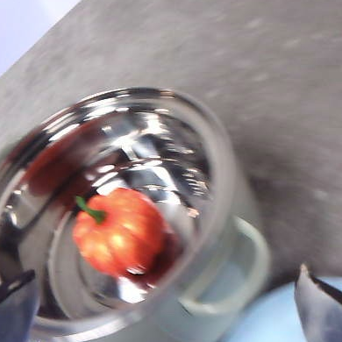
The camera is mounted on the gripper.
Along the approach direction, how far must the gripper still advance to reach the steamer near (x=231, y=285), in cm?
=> about 12.6 cm
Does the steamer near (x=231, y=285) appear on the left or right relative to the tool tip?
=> right
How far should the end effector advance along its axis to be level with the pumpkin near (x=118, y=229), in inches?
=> about 7.4 in
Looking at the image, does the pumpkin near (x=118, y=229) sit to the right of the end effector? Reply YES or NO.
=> NO
